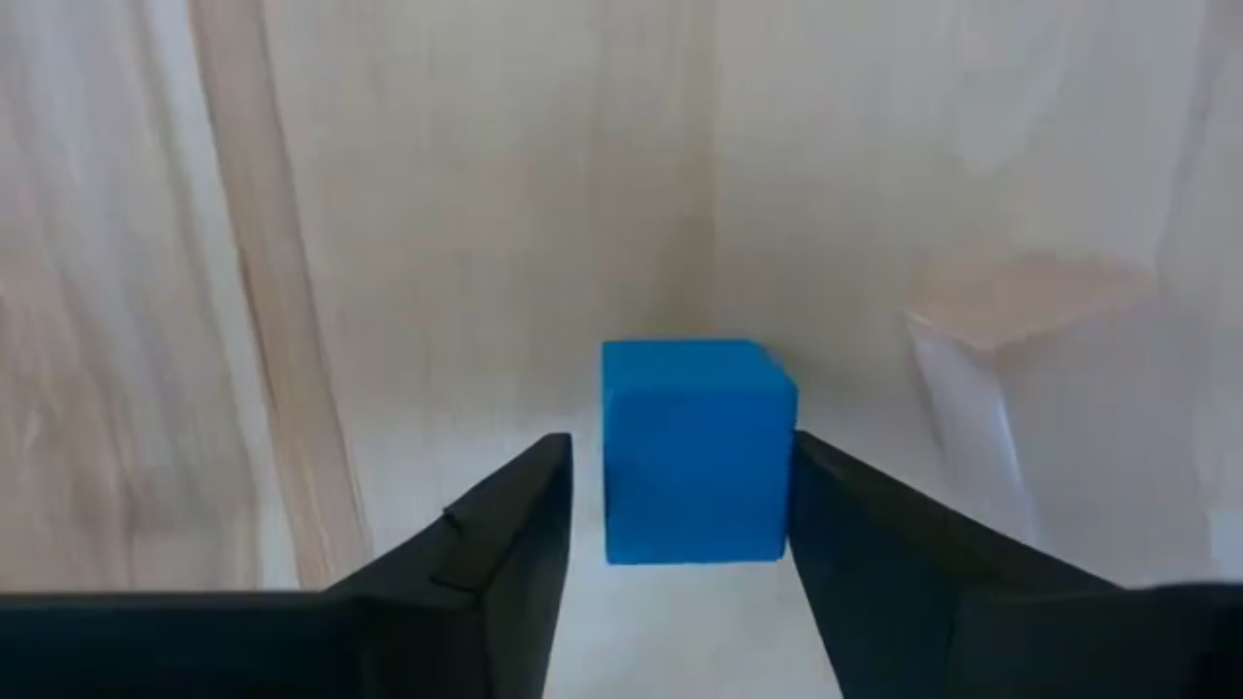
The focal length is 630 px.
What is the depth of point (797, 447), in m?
0.098
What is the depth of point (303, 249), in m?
0.117
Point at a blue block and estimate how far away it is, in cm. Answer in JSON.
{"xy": [702, 397], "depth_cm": 9.4}
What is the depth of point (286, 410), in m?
0.124
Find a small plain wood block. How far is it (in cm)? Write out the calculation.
Location: (1041, 332)
Opposite edges: (949, 463), (1186, 395)
Apparent size = sqrt((1186 - 949)**2 + (463 - 395)**2) = 247 px
Real size ~ 5.2 cm
Depth = focal length * real size / apparent size = 630 * 5.2 / 247 = 13.3 cm
